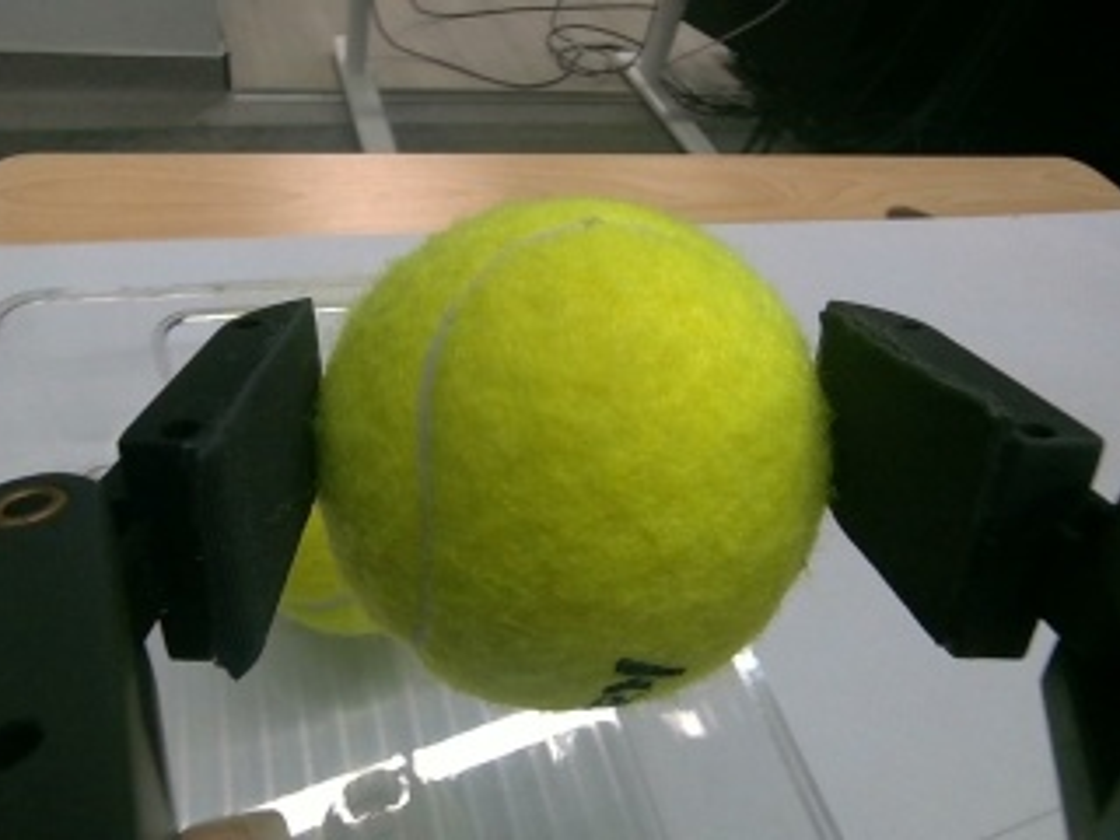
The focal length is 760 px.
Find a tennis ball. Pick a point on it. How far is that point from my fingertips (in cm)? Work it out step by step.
Where the fingertips would meet: at (551, 387), depth: about 10.8 cm
Tennis ball: at (572, 414), depth: about 8.0 cm
Ahead = object depth - fingertip depth = 8.0 - 10.8 = -2.8 cm
Right of the fingertips: about 0.1 cm
Down from the fingertips: about 0.4 cm
Total distance = sqrt(ahead^2 + right^2 + down^2) = sqrt((-2.8)^2 + 0.1^2 + 0.4^2) = 2.8 cm
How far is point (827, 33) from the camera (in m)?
1.728
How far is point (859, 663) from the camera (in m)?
0.260
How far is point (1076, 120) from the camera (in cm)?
118.0
